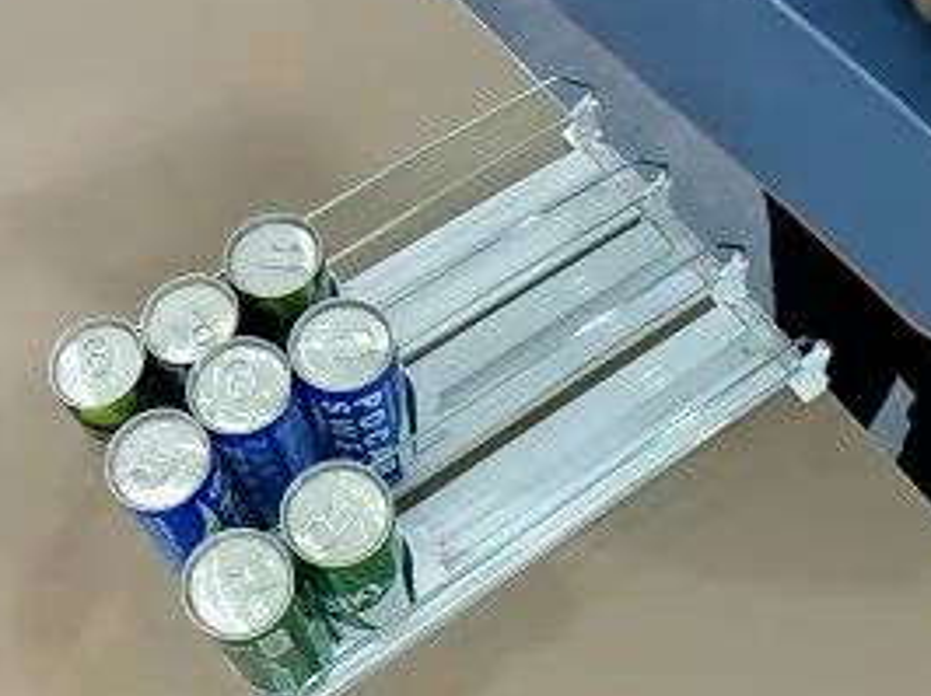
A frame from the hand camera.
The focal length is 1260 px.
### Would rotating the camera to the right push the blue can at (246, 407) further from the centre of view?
yes

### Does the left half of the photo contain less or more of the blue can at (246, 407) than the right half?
more

